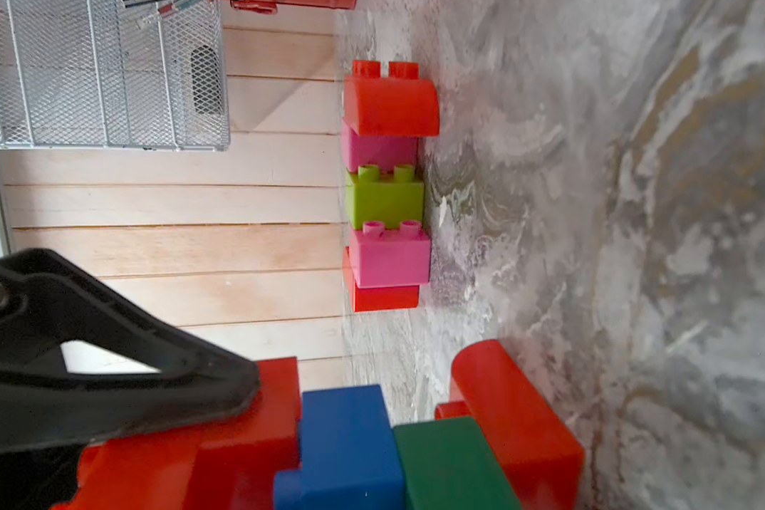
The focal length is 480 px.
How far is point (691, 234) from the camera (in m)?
0.071
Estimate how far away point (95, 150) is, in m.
0.593
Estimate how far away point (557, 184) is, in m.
0.107
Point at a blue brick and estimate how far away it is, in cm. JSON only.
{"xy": [344, 488], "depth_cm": 8.3}
